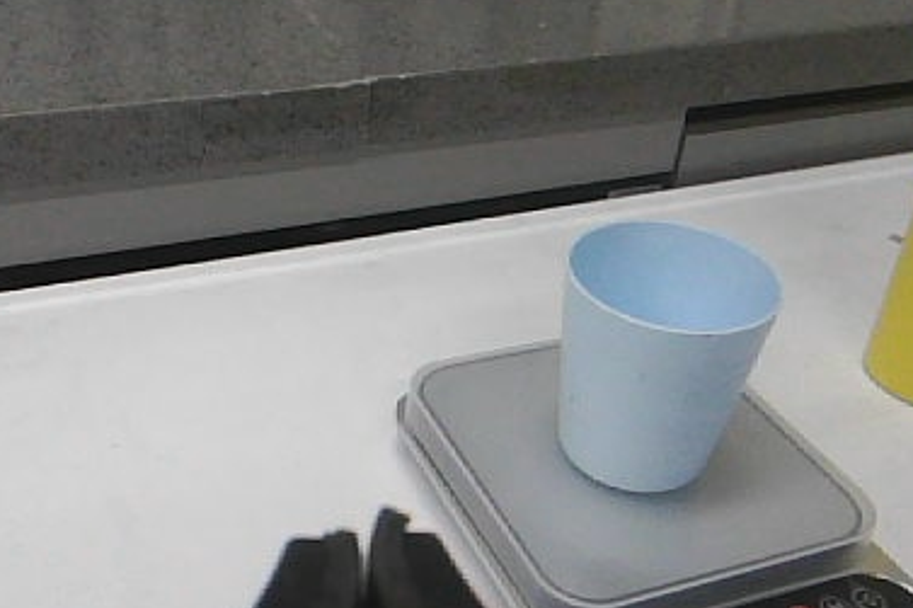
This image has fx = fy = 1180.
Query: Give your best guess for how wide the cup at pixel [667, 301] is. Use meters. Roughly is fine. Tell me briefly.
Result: The real width of the cup at pixel [667, 301] is roughly 0.06 meters.
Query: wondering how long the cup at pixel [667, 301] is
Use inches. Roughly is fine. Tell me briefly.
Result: The actual length of the cup at pixel [667, 301] is close to 4 inches.
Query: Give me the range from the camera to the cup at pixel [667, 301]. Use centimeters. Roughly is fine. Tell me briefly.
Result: The range from the camera to the cup at pixel [667, 301] is 46 centimeters.
